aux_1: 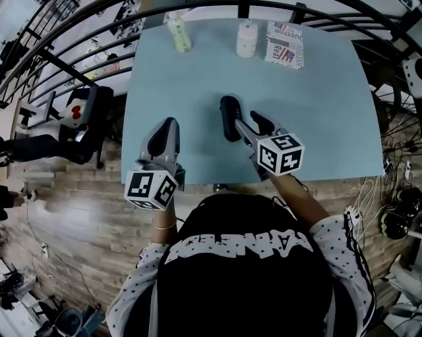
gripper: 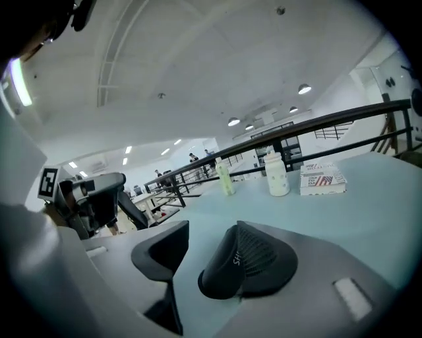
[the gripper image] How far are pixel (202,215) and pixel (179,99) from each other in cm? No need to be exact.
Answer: 419
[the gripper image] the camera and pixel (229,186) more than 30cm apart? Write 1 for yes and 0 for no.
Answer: 1
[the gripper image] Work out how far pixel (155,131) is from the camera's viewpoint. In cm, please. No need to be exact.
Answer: 295
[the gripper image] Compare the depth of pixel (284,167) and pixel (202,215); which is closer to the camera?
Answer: pixel (284,167)
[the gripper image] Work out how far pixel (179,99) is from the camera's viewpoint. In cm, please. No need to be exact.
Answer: 321
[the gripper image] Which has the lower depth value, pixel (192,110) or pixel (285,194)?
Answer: pixel (285,194)
